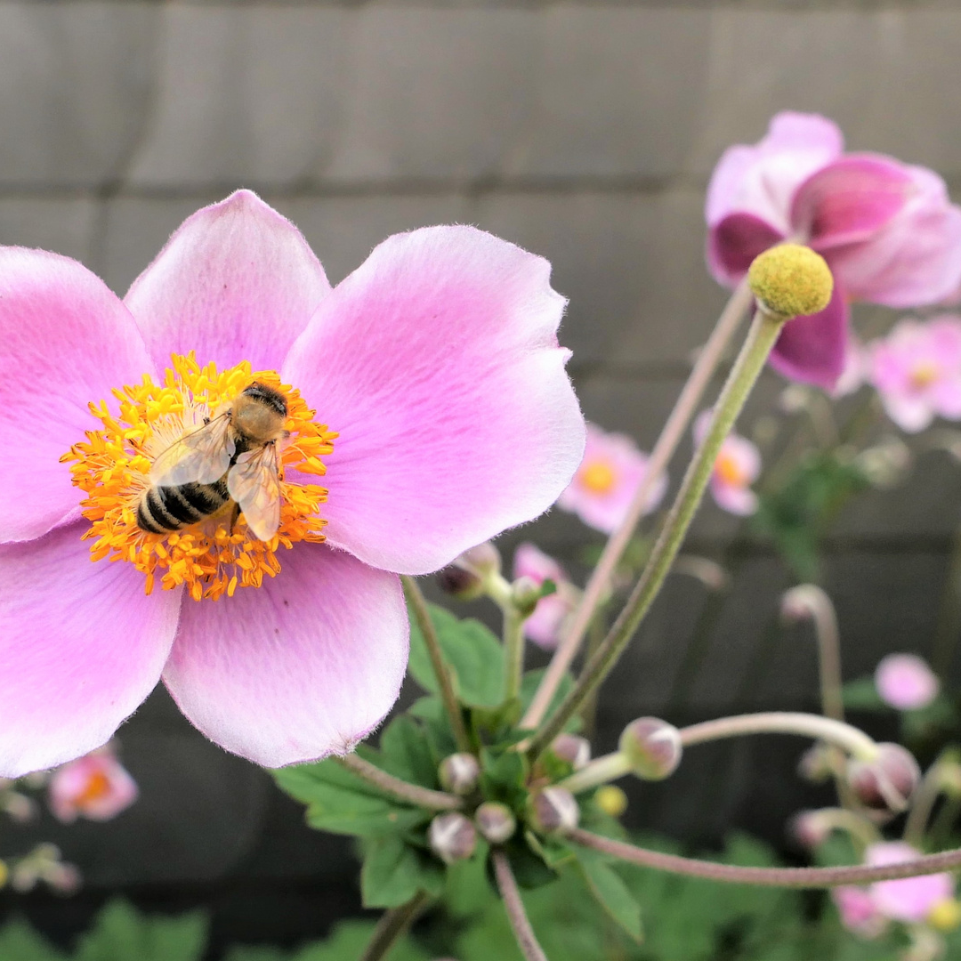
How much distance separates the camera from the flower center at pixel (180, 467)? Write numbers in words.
one hundred four millimetres

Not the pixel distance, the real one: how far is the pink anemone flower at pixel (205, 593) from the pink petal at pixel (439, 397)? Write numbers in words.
twenty-six millimetres

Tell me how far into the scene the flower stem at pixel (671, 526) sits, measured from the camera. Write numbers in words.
one hundred two millimetres

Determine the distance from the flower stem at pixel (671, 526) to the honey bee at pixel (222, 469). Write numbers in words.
thirty-eight millimetres

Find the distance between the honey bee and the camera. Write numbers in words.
one hundred four millimetres

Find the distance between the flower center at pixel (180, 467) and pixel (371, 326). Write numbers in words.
twenty millimetres

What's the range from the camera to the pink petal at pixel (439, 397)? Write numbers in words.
one hundred two millimetres

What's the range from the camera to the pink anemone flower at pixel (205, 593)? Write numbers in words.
one hundred three millimetres

